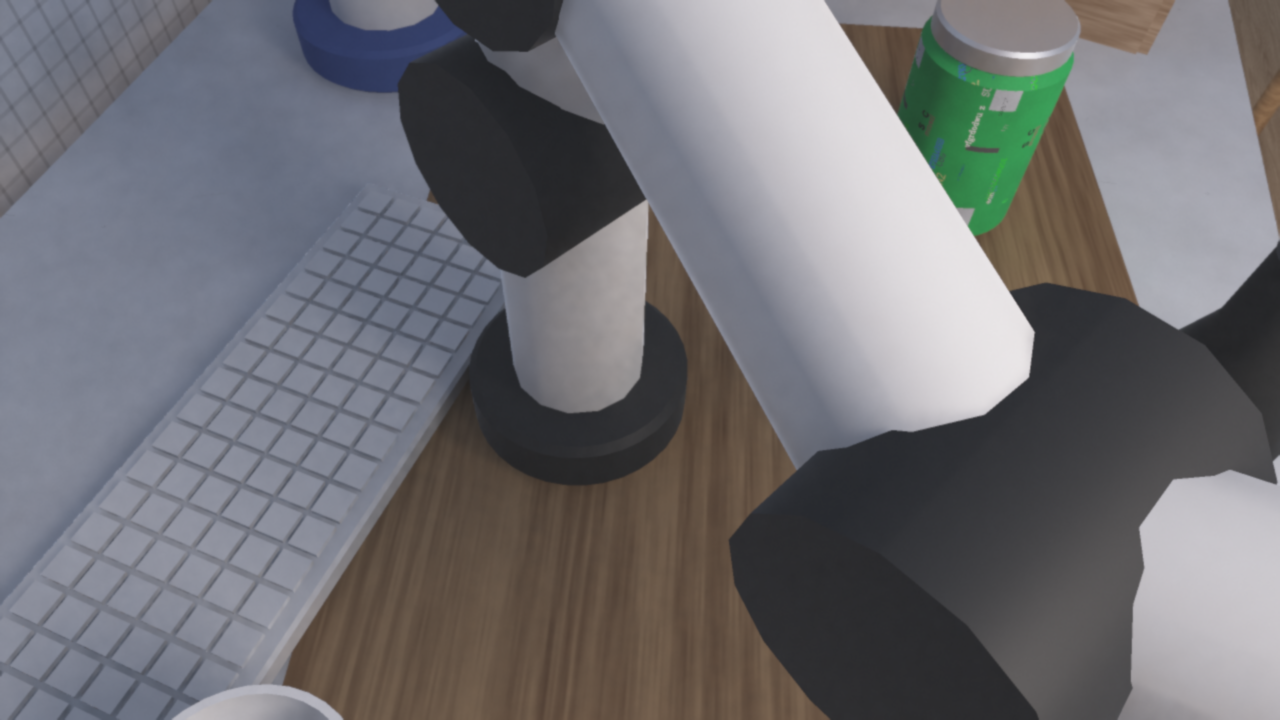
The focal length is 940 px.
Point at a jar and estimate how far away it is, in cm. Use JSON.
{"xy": [986, 96], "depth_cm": 50.9}
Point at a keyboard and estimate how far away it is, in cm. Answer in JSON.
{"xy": [255, 478], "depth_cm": 46.4}
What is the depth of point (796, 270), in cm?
21.5
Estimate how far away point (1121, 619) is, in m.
0.184
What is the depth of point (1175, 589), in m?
0.184
